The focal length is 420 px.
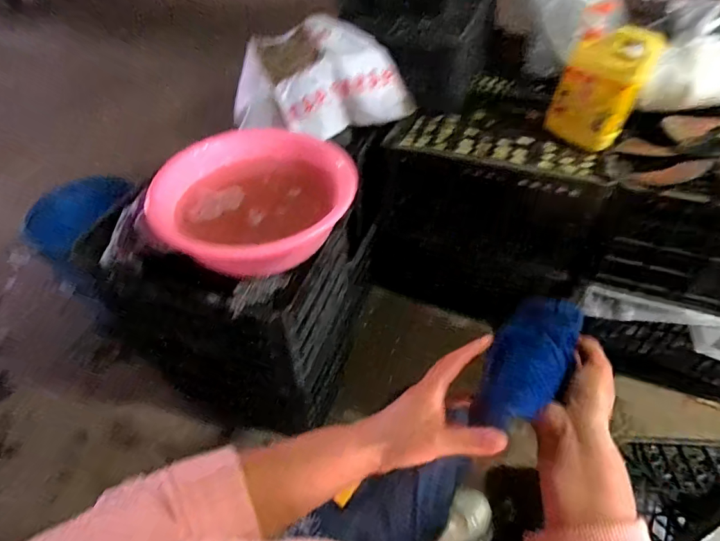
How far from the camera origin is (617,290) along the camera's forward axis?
1001 millimetres

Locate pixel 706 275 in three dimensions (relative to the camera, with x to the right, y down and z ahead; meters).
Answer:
(0.697, 0.010, 0.930)

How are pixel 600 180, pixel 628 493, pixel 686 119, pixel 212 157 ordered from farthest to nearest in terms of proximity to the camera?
pixel 686 119
pixel 600 180
pixel 212 157
pixel 628 493

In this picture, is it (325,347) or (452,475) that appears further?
(325,347)

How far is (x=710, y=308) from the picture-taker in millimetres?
958

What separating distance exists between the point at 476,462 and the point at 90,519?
35.90 inches

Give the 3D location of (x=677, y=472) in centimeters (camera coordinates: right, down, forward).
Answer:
(52.8, 33.9, 77.1)

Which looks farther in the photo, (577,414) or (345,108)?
(345,108)

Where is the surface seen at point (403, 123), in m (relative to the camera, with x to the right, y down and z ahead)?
(0.101, -0.362, 1.036)

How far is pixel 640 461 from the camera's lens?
0.776 metres

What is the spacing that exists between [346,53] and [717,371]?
1105mm

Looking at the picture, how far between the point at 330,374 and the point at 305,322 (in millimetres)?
270

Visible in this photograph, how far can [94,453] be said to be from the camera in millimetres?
1041

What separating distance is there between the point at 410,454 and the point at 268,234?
44.1 centimetres

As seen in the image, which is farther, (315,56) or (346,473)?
(315,56)

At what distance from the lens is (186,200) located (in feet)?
2.360

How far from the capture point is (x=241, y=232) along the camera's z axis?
689 mm

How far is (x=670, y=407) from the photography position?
111.0 cm

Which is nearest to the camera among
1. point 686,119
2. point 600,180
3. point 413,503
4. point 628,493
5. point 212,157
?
point 628,493

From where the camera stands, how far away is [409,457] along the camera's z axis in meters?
0.365

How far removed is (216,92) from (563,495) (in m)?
1.404

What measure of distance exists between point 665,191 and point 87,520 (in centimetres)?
103.3

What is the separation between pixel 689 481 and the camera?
0.763 m
